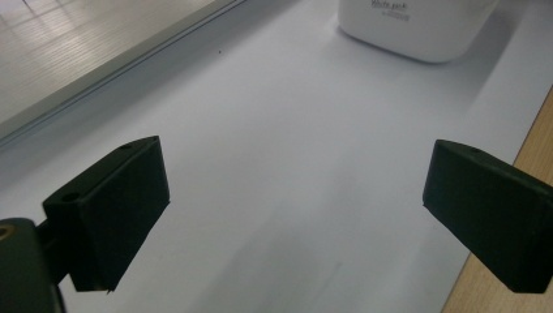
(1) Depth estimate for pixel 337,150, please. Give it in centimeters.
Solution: Somewhere near 17.5 cm.
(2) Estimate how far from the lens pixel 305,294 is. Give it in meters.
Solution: The depth is 0.130 m.
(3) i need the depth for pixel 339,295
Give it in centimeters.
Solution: 12.9 cm, roughly.
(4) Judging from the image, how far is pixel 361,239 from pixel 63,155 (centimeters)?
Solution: The distance is about 19.1 cm.
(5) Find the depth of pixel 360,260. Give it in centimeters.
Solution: Close to 13.8 cm.
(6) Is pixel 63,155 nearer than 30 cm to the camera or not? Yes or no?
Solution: yes
